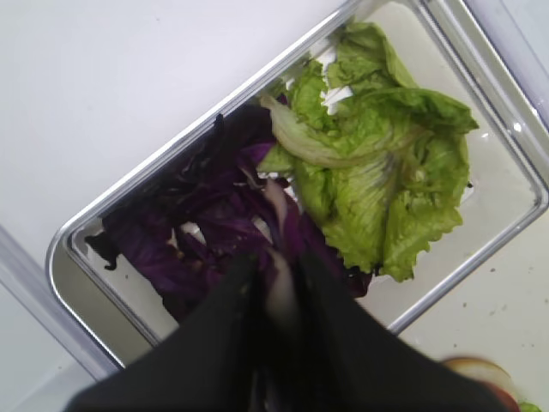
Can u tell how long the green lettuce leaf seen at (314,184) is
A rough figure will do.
Taking its longest dimension, the green lettuce leaf seen at (314,184) measures about 3 cm.
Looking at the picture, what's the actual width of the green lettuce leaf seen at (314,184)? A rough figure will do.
For the green lettuce leaf seen at (314,184), the width is 2 cm.
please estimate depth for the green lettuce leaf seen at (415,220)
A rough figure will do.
Measured from the camera, the green lettuce leaf seen at (415,220) is 22 cm away.
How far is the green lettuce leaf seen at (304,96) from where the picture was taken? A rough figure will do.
In camera coordinates, the green lettuce leaf seen at (304,96) has a depth of 22 cm.
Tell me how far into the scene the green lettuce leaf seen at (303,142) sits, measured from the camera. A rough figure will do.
The distance from the camera to the green lettuce leaf seen at (303,142) comes out to 21 cm.
